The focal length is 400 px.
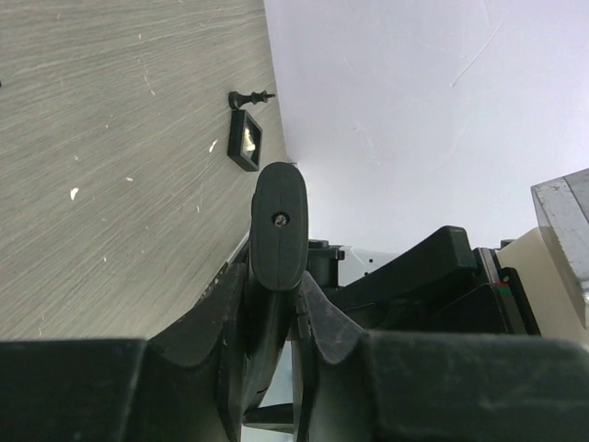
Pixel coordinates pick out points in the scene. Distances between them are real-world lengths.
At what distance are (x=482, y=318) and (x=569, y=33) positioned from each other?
66.4cm

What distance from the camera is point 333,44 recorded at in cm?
70.9

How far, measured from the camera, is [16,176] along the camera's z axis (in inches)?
9.92

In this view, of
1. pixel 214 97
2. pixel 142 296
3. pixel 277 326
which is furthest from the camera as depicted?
pixel 214 97

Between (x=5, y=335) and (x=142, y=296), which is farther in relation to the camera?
(x=142, y=296)

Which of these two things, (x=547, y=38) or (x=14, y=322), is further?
(x=547, y=38)

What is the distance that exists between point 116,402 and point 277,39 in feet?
2.527

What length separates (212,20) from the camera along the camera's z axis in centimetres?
50.4

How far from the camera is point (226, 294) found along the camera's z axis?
107 millimetres

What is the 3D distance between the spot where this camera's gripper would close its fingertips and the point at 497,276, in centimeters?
10.5

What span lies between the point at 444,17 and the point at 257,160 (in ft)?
1.277

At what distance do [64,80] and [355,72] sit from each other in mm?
546

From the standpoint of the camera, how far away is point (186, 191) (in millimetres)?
449

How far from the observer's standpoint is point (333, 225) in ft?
2.959

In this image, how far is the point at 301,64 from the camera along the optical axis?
2.417 ft

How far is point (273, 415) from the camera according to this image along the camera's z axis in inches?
7.12

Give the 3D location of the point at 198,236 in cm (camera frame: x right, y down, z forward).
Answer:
(-11.6, 1.8, 47.3)

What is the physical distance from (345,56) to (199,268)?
0.473m

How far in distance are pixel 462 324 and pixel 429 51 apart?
62.6cm

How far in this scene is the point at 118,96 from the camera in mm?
343

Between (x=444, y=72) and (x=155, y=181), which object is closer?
(x=155, y=181)

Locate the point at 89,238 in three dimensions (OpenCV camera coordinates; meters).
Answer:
(-0.166, 0.014, 0.313)

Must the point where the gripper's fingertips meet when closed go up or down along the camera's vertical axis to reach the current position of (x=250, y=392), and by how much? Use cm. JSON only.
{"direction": "down", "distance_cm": 3.7}

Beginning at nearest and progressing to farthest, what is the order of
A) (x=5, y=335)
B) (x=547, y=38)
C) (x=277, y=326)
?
(x=277, y=326) → (x=5, y=335) → (x=547, y=38)

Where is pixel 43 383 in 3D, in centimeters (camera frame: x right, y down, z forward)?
(-2.0, 1.3, 3.0)

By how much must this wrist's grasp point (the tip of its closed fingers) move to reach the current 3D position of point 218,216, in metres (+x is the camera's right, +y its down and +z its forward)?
(-0.090, -0.024, 0.375)

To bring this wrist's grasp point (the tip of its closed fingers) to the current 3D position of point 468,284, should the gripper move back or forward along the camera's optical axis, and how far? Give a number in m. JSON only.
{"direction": "forward", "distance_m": 0.035}
